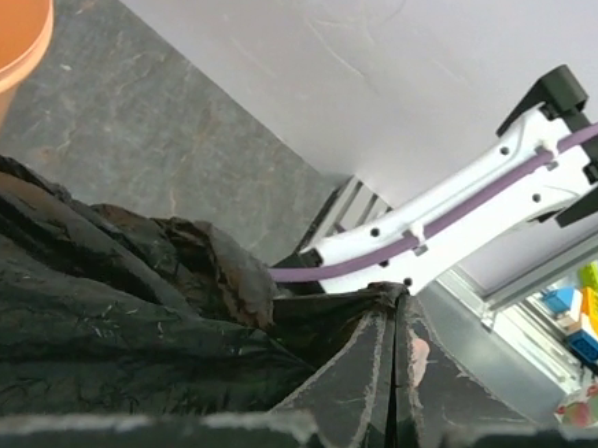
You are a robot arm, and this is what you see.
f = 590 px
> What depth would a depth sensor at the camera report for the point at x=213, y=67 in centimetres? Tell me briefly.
83.7 centimetres.
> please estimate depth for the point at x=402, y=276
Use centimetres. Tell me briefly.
Looks like 33.3 centimetres.
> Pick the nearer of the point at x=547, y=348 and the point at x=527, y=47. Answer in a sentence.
The point at x=527, y=47 is nearer the lens.
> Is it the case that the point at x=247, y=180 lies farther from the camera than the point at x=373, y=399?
yes
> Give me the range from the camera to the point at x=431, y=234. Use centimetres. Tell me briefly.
Around 33.2 centimetres.
